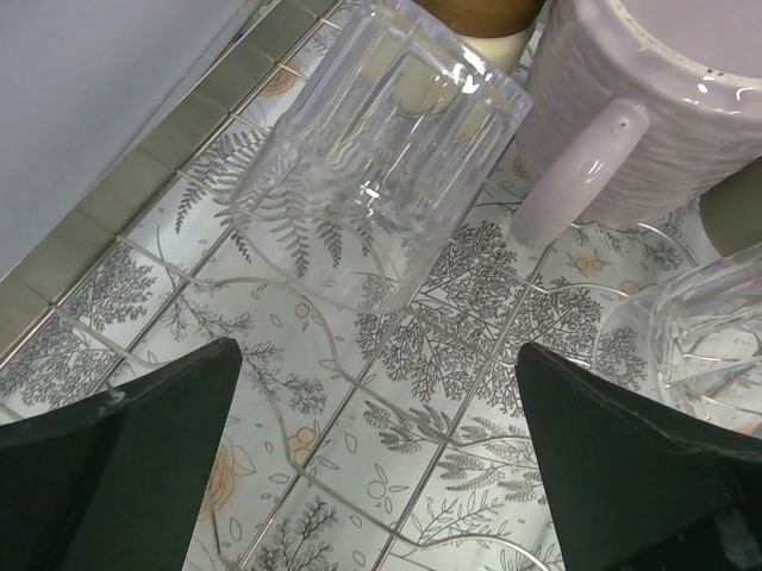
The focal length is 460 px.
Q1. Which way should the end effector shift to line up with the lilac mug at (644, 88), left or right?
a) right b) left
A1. a

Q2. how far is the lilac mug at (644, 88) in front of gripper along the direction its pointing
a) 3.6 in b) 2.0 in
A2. b

